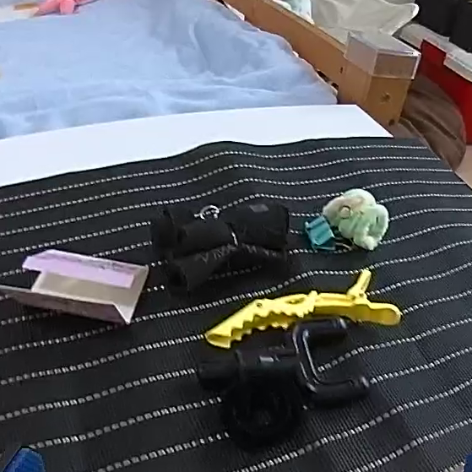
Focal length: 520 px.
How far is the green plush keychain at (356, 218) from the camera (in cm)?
35.0
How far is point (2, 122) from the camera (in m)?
0.517
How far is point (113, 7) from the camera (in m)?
0.934
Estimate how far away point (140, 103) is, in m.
0.527
